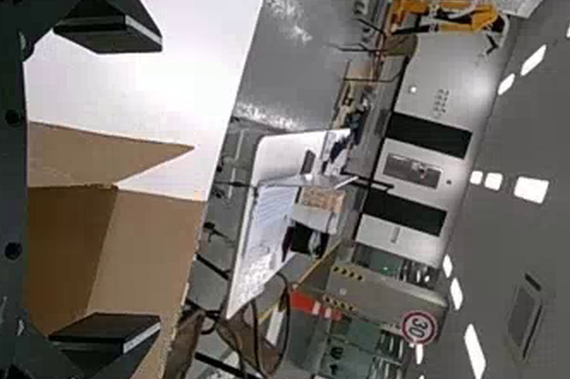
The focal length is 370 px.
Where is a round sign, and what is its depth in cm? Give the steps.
Location: (418, 323)
Endpoints: (402, 327), (436, 327)
Size in pixels = 436 - 402 = 34 px
True size ~ 43.4 cm
Depth = focal length * true size / size in pixels = 370 * 43.4 / 34 = 472.3 cm
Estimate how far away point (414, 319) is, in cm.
471.3
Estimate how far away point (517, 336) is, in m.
3.874
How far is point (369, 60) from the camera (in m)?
5.531
